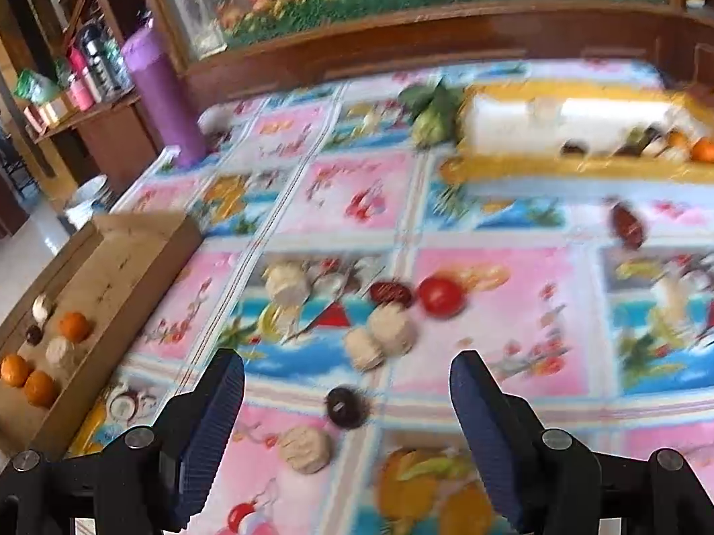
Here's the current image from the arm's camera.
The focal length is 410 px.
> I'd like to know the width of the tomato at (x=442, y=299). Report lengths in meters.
0.029
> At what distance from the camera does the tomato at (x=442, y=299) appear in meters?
0.260
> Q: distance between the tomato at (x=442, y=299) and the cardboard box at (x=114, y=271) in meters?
0.367
